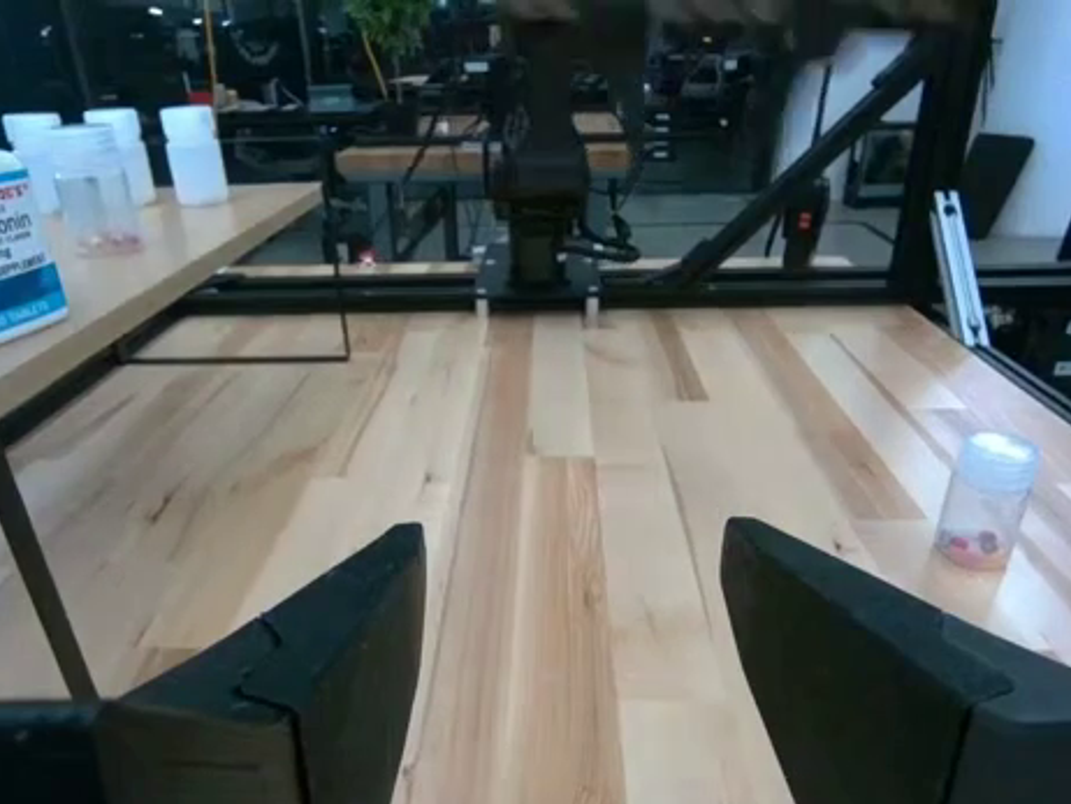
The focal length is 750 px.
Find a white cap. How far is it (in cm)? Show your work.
Pixel: (997, 464)
Opposite edges: (991, 492), (1005, 433)
Size in pixels = sqrt((1005 - 991)^2 + (492 - 433)^2) = 61 px
Physical size: about 3.0 cm
Distance from the camera = focal length * physical size / size in pixels = 750 * 3.0 / 61 = 36.9 cm
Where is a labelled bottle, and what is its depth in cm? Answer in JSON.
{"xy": [195, 151], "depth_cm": 49.5}
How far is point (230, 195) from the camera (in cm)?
54.8
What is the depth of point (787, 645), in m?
0.087
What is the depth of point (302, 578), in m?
0.384
